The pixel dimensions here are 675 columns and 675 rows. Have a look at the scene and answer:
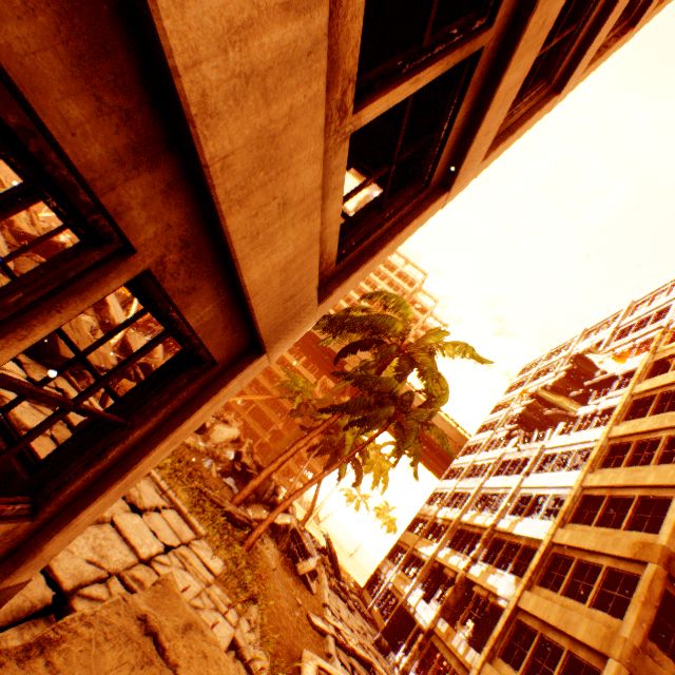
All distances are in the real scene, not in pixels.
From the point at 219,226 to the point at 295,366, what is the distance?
58.4 metres

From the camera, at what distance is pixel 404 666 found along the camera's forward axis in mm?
16453

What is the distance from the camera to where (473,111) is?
3.35m

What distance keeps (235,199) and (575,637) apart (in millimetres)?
15654

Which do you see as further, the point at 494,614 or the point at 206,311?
the point at 494,614

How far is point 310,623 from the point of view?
39.6 ft

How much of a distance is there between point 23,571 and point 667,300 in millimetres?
30993

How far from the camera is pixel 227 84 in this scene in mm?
1156

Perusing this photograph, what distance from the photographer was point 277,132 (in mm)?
1465

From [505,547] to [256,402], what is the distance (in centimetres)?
4479

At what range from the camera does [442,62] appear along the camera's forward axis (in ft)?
7.67

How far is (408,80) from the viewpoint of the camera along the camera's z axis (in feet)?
7.15

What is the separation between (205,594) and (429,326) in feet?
245

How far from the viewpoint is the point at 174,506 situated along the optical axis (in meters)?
7.23

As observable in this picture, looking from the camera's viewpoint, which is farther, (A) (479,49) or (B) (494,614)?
(B) (494,614)

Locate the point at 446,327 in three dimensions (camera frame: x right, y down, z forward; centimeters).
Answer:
(2474, -227, 7650)

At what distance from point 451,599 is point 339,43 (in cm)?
2287

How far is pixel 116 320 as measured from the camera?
17.8m

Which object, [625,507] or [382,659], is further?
[382,659]

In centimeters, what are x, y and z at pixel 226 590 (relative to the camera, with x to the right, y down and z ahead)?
(-217, 492, 657)

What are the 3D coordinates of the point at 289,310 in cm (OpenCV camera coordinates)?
(-41, -23, 285)

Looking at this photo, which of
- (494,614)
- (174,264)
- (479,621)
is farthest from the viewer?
(479,621)

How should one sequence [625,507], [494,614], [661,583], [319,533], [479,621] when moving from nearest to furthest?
[661,583] → [625,507] → [494,614] → [479,621] → [319,533]
